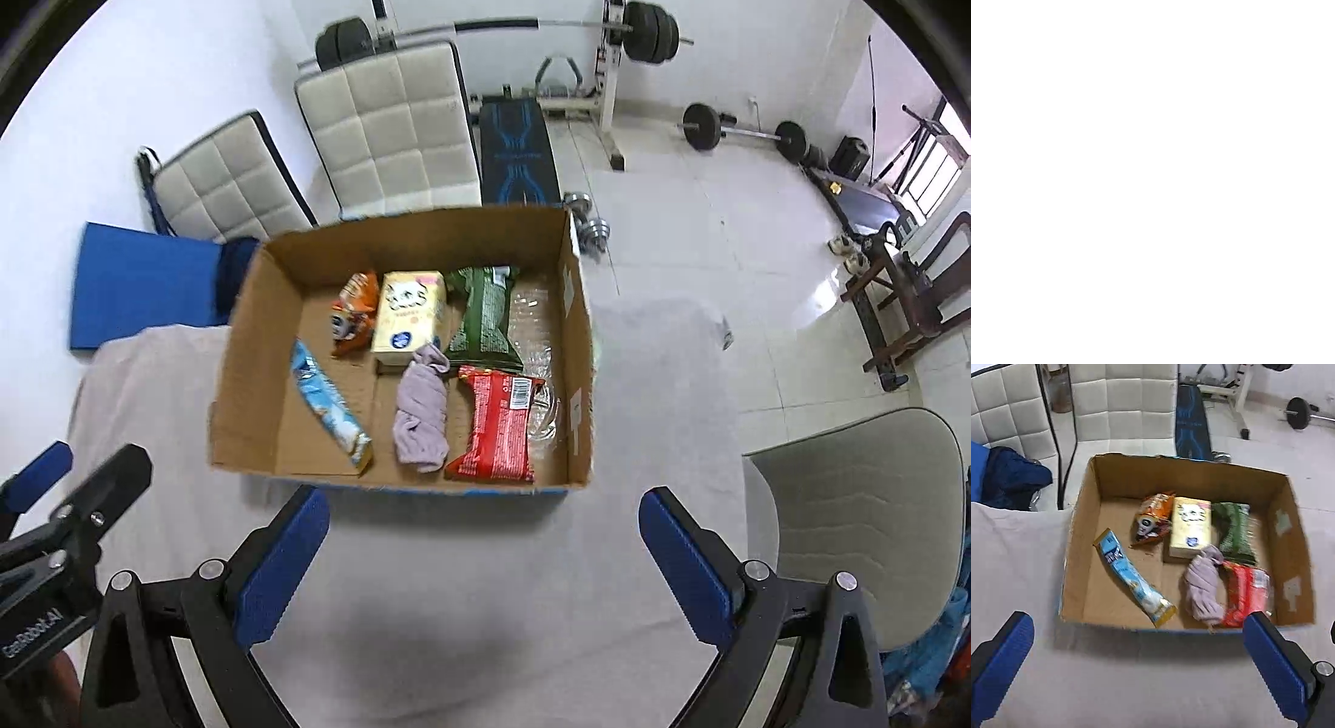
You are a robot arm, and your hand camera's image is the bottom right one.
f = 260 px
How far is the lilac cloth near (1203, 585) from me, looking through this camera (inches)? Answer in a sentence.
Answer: From the lens, the lilac cloth near (1203, 585) is about 14.3 inches away.
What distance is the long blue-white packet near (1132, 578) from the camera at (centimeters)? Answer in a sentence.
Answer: The z-distance from the camera to the long blue-white packet near (1132, 578) is 38.3 centimeters.
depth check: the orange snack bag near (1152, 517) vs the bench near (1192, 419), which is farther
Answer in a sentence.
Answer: Measured from the camera, the farther of the orange snack bag near (1152, 517) and the bench near (1192, 419) is the bench.
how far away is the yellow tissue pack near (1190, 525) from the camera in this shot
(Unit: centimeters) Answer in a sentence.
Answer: From the viewpoint of this photo, the yellow tissue pack near (1190, 525) is 40.2 centimeters away.
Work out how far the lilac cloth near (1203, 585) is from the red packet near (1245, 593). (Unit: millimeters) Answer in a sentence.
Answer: Measured point to point, the lilac cloth near (1203, 585) and the red packet near (1245, 593) are 70 millimeters apart.
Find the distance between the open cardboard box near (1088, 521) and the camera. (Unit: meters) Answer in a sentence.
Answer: The range from the camera to the open cardboard box near (1088, 521) is 0.397 meters.
